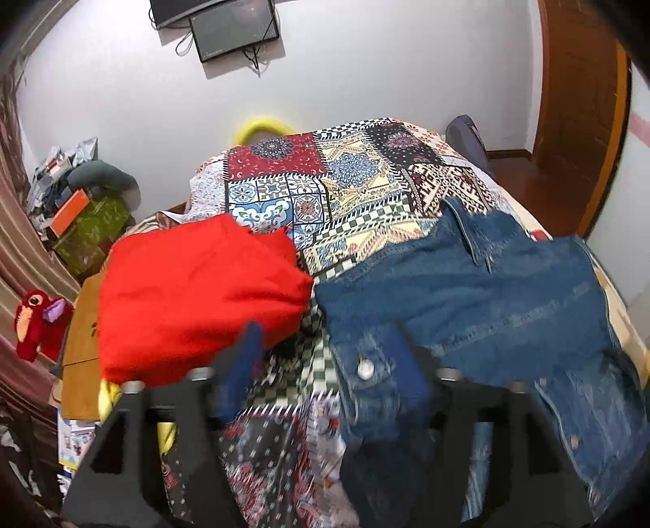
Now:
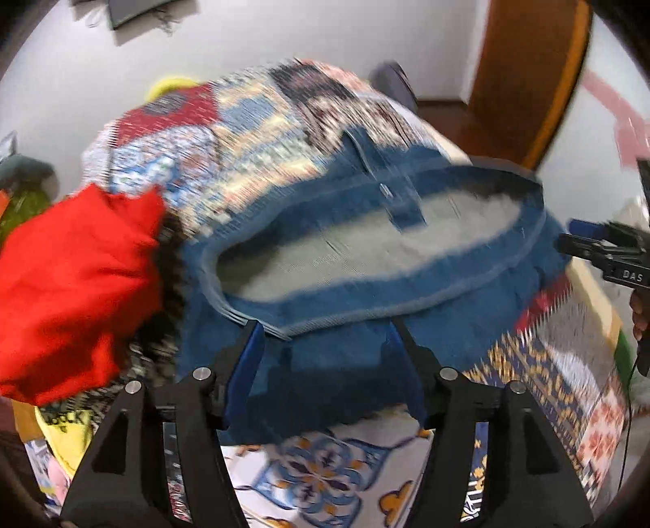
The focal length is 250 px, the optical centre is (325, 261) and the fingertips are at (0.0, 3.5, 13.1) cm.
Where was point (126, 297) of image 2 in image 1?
[285, 318]
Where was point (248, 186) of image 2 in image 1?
[365, 238]
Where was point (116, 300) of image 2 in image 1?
[276, 320]
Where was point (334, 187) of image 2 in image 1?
[440, 250]
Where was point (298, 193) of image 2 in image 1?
[410, 251]
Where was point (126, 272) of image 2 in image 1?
[285, 298]
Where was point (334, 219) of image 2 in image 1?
[439, 277]
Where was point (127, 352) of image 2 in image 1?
[266, 363]
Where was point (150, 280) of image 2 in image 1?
[304, 308]
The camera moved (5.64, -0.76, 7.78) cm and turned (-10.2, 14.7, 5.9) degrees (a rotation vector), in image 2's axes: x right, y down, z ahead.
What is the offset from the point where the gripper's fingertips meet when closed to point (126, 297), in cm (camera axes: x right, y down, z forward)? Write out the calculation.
In image 1: (285, 318)
Lens distortion: too large to triangulate
Depth by eye ≈ 14.6 cm
Right of the camera ≈ -15.4 cm
Down from the camera ≈ 2.8 cm
Offset = (right, down, depth) - fingertips = (-15.4, 2.8, 14.6) - (0.0, 3.5, 13.1) = (-15.4, -0.7, 1.5) cm
Is that point where the fingertips would close? no
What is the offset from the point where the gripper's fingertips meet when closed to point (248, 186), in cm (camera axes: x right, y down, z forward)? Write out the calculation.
In image 1: (365, 238)
Lens distortion: too large to triangulate
Depth by eye ≈ 28.7 cm
Right of the camera ≈ -9.4 cm
Down from the camera ≈ -9.2 cm
Offset = (right, down, depth) - fingertips = (-9.4, -9.2, 28.7) - (0.0, 3.5, 13.1) = (-9.4, -12.7, 15.6) cm
Is that point where the fingertips would close? no
